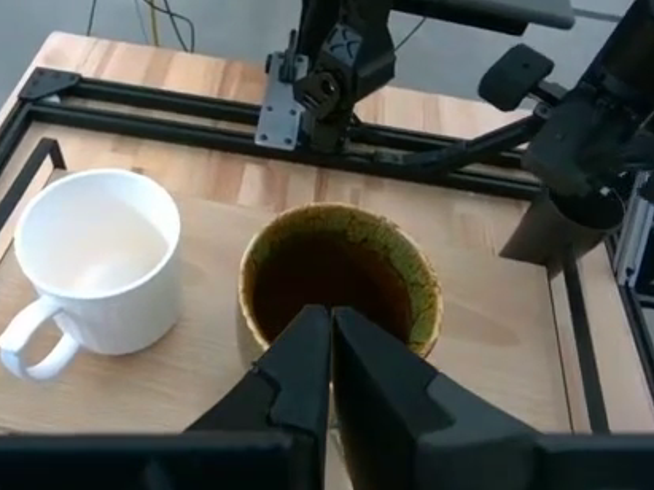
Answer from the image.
Estimate depth: the brown mug @ [338, 279].

About 31.0cm

Estimate depth: pixel [258, 148].

About 63.1cm

Estimate depth: the white mug @ [101, 271].

About 26.2cm

Estimate depth: pixel [175, 59].

About 72.1cm

Estimate depth: pixel [229, 51].

About 199.1cm

Estimate depth: pixel [24, 174].

About 35.1cm

Pixel [331, 105] and pixel [354, 441]: which of them is farther from the lens?

Pixel [331, 105]

